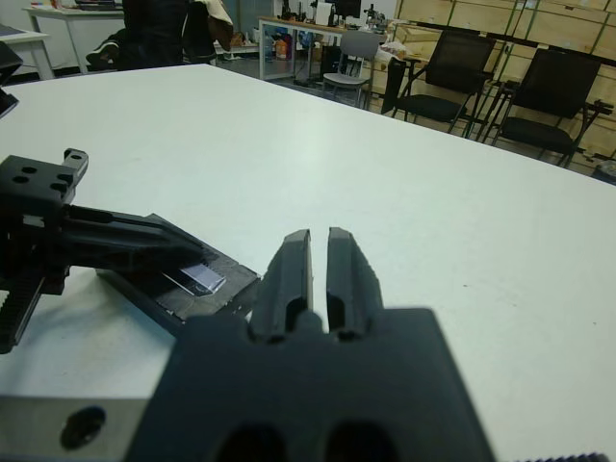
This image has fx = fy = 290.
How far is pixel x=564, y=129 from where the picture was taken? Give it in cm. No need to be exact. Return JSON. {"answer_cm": 199}
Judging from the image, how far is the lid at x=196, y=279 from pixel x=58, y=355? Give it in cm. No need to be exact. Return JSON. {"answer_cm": 8}
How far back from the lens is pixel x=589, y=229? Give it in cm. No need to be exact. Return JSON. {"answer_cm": 33}
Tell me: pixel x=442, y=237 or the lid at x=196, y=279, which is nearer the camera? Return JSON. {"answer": "lid at x=196, y=279"}
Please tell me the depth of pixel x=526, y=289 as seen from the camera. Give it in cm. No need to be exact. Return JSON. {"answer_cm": 24}
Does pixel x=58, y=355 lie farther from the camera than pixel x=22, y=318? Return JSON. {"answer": true}
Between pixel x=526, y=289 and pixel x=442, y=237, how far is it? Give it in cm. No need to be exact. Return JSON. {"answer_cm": 8}
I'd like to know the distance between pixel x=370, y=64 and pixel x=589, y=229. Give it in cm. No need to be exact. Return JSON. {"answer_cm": 282}
